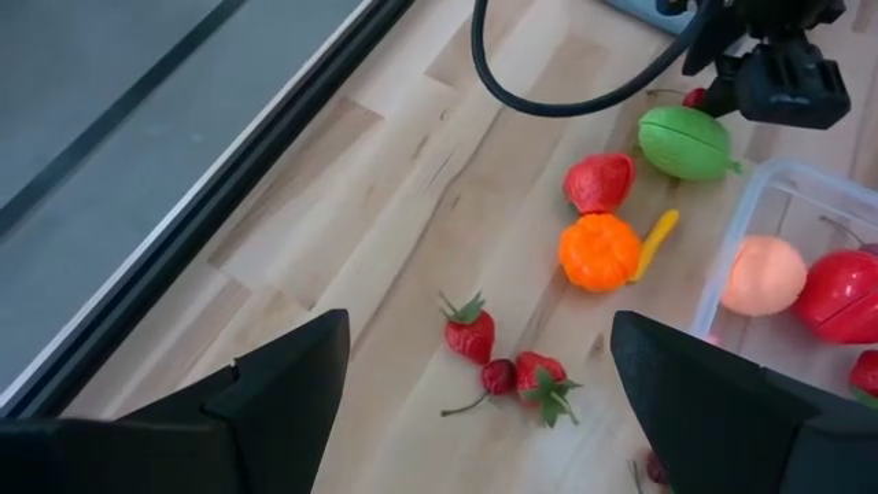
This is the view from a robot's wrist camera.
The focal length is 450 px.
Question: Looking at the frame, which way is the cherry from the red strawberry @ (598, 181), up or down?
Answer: down

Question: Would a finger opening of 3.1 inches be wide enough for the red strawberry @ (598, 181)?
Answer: yep

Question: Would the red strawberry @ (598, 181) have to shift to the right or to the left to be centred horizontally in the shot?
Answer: left

